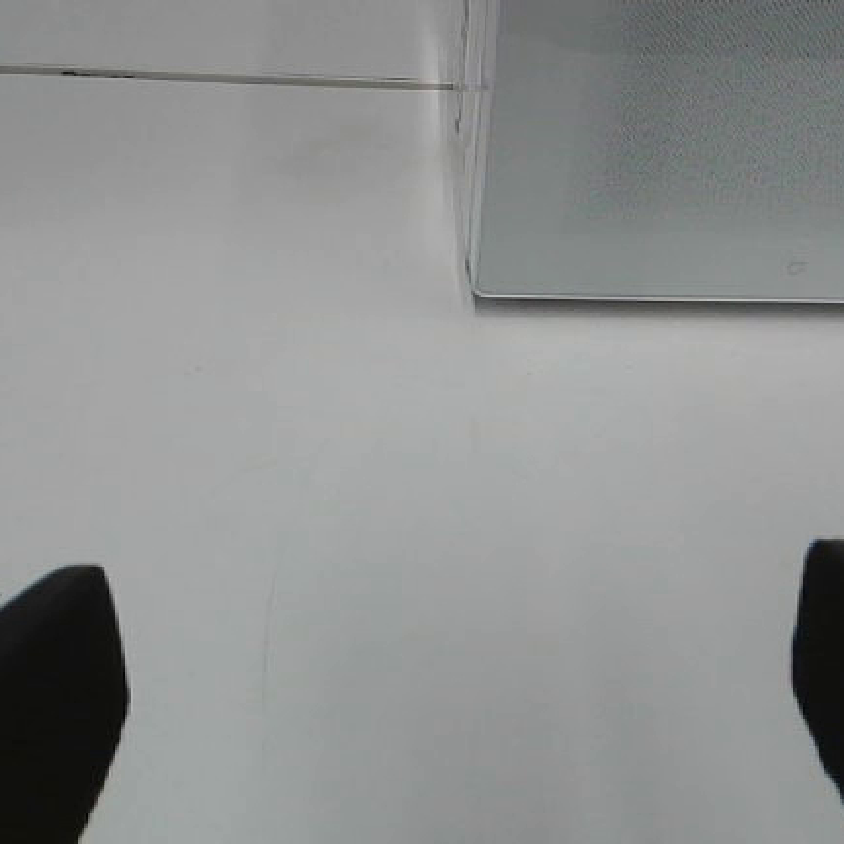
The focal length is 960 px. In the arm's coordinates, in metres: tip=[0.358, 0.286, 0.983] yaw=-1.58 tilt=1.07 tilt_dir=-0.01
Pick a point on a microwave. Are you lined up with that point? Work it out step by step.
Microwave: pixel (792, 151)
Going straight down, the gripper lands: below the image
Offset right in the image: about 0.165 m
Offset up in the image: about 0.349 m
Image right, in the arm's axes = (cos(yaw), sin(yaw)) = (cos(-1.58), sin(-1.58)) = (-0.009, -1.000)
Image up, in the arm's axes = (-sin(yaw), cos(yaw)) = (1.000, -0.009)
Move = offset right * image right + offset up * image up = 0.165 * (-0.009, -1.000) + 0.349 * (1.000, -0.009) = (0.348, -0.168) m
Target = tip + move = (0.358, 0.286) + (0.348, -0.168) = (0.706, 0.118) m
Length of the move = sqrt(0.348^2 + (-0.168)^2) = 0.386 m
Lined up (within 0.02 m)? 0.386 >= 0.02, so no
